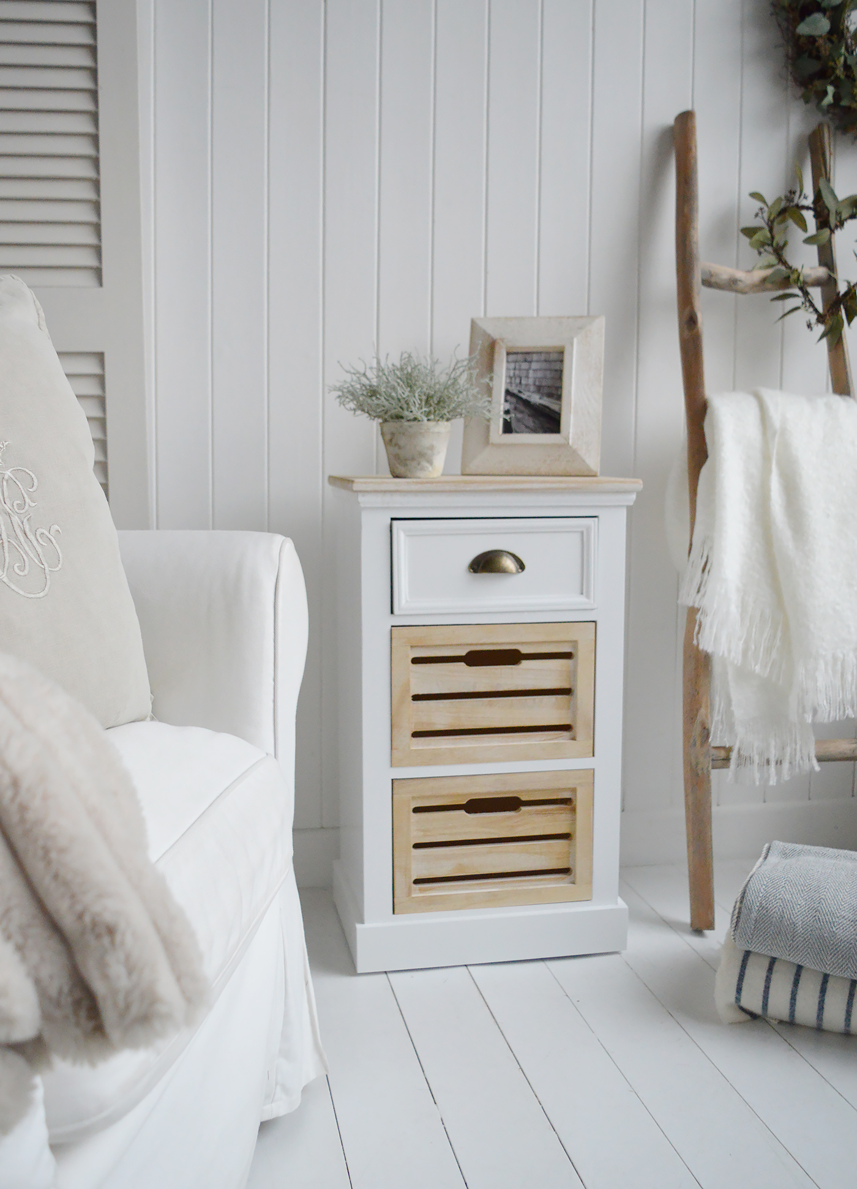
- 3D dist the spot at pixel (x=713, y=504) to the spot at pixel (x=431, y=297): 0.5 m.
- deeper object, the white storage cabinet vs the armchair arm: The white storage cabinet.
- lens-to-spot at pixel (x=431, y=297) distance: 2.1 m.
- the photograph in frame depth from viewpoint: 2.0 m.
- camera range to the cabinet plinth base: 1.9 m.
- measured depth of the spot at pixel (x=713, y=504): 2.0 m.
